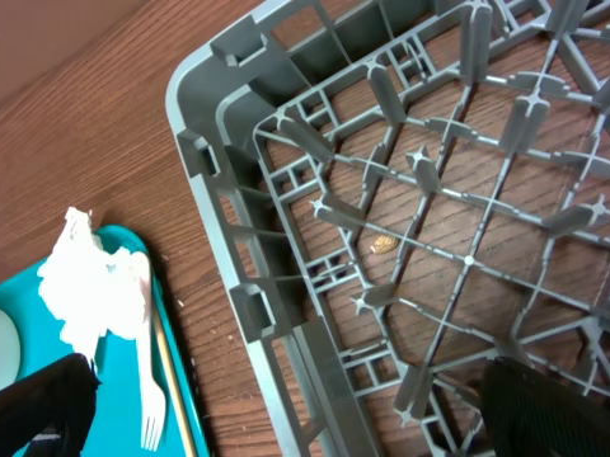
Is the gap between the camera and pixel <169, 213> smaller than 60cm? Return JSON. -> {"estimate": true}
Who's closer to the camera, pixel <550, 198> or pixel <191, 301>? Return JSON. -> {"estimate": "pixel <550, 198>"}
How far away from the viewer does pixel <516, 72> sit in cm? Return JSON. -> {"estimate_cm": 26}
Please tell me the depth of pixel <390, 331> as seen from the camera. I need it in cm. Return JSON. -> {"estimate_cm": 28}
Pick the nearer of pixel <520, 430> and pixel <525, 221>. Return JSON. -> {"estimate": "pixel <520, 430>"}
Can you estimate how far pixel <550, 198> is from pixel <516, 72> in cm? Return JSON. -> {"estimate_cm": 8}
